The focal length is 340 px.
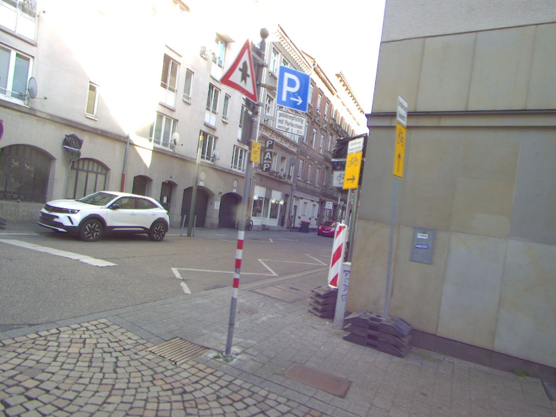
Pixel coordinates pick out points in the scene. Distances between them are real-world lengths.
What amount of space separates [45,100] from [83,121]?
4.66ft

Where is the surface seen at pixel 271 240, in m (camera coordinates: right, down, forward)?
(-0.39, 1.81, 19.97)

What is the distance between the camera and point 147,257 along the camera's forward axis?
8.51 metres

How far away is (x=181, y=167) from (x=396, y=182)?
50.1 ft

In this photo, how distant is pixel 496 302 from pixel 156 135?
15880 millimetres

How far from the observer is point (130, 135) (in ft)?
49.1

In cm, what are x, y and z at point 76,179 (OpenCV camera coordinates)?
(-772, -106, 1326)

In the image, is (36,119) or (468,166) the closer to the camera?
(468,166)

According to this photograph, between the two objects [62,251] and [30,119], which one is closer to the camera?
[62,251]

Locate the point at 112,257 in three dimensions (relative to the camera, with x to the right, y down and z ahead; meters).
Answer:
(-3.74, 1.07, 7.78)

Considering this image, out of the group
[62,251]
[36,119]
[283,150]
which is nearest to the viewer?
[62,251]

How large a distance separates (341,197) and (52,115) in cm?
3658

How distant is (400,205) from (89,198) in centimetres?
1038

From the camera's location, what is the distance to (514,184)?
4.02 m

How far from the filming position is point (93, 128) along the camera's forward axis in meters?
13.4

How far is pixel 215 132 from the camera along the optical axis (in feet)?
66.1

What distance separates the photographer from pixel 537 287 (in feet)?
12.5

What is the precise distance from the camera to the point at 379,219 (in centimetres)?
472

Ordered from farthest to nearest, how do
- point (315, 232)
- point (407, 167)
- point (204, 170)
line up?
1. point (315, 232)
2. point (204, 170)
3. point (407, 167)

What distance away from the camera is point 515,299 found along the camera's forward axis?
3914 mm

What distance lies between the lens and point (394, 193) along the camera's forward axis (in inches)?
184

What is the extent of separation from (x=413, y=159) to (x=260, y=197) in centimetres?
2153

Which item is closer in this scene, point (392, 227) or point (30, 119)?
point (392, 227)
